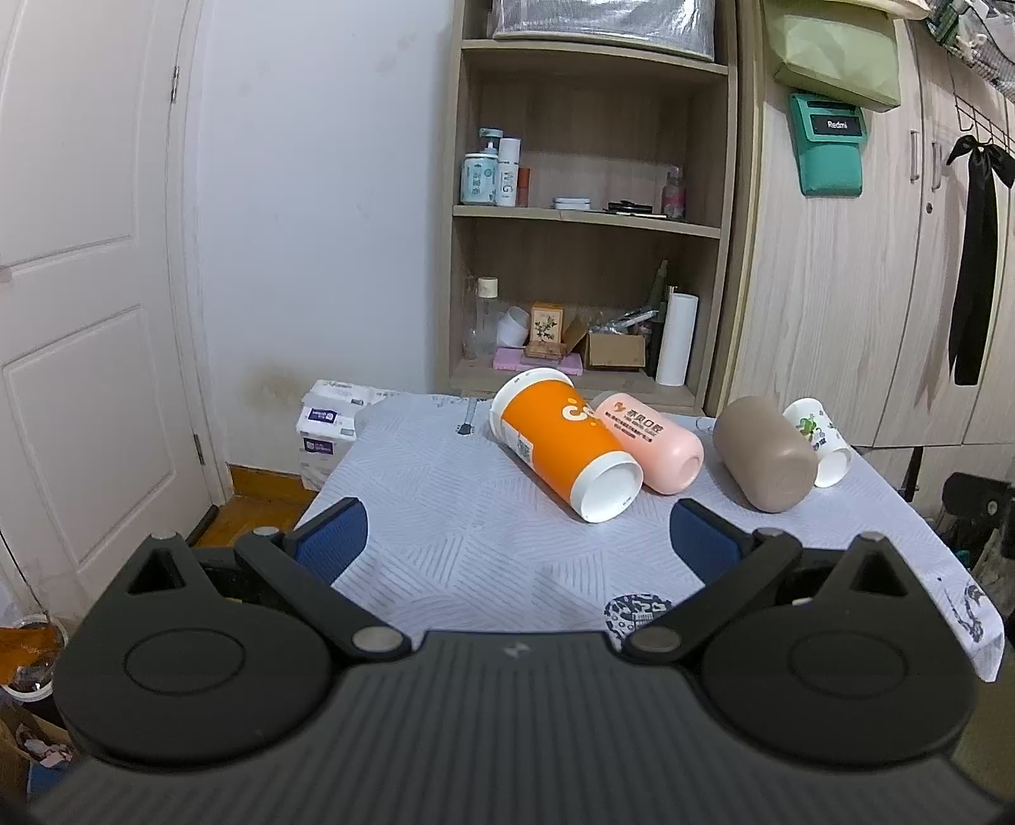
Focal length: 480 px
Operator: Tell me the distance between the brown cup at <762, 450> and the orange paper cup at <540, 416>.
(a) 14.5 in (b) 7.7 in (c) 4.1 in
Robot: (b)
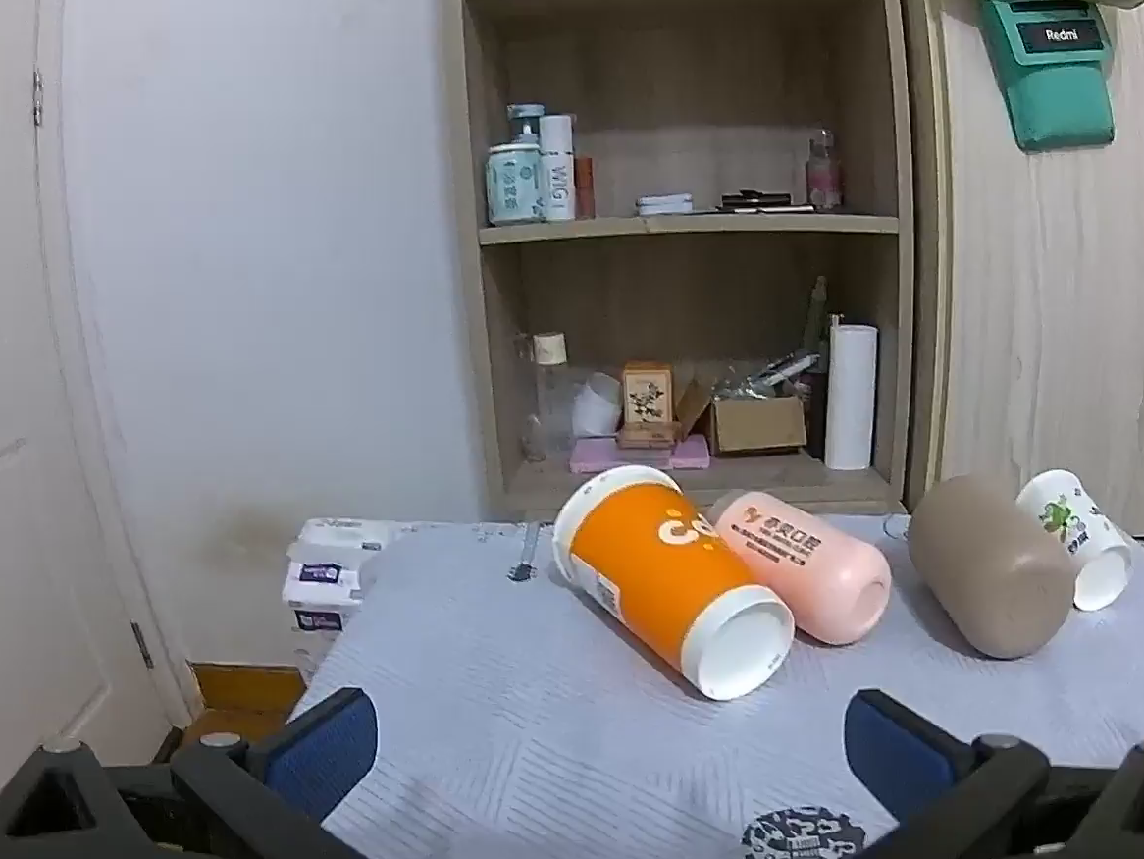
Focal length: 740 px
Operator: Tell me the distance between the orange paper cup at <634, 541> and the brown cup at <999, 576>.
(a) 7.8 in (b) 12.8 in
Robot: (a)
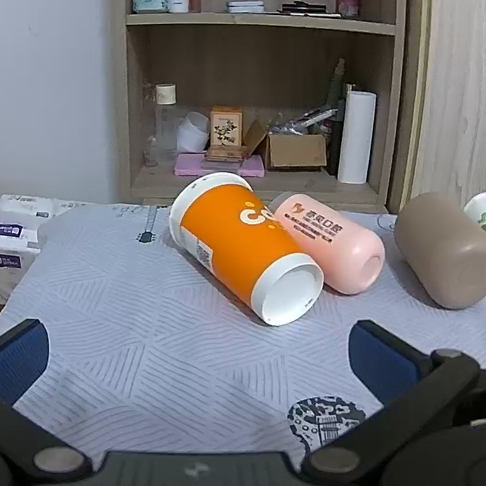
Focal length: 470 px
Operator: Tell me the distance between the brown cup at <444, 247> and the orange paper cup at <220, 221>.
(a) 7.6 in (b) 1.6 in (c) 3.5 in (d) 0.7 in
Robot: (a)
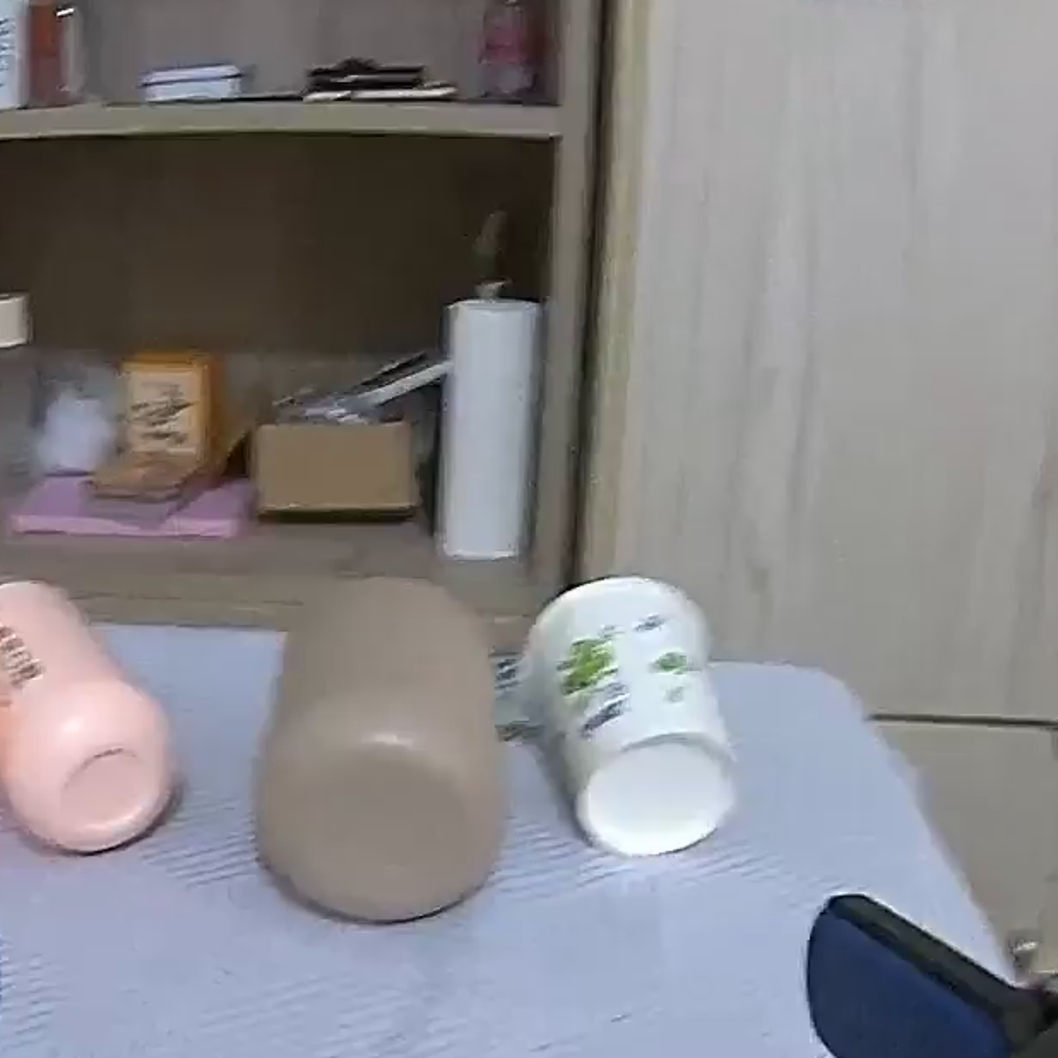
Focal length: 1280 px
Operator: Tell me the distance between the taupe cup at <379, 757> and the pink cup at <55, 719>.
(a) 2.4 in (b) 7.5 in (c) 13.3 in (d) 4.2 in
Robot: (d)
